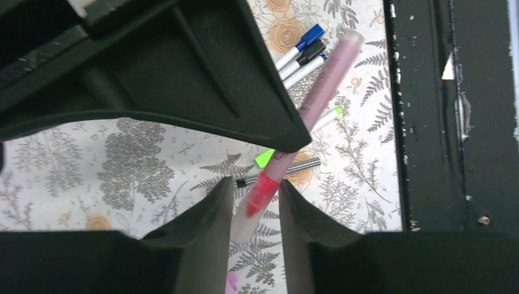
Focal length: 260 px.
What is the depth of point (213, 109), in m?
0.113
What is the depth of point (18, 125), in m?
0.088
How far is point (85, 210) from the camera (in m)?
0.306
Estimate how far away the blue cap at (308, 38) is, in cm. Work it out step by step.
Actual span ≈ 3.3 cm
Edge pixels: (297, 48), (322, 27)
Span in pixels = √((322 - 297)² + (48 - 27)²) = 33 px
Depth = focal length · actual span / span in pixels = 260 · 3.3 / 33 = 26.0 cm
